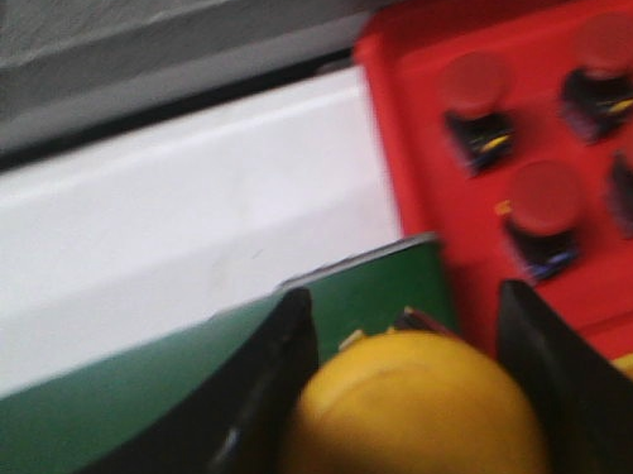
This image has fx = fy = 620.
From this view, does the red button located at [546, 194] appear narrower than 70 millimeters?
A. Yes B. No
A
Does the red button need moving right or left to be centred horizontally in the frame?
A. left B. right
A
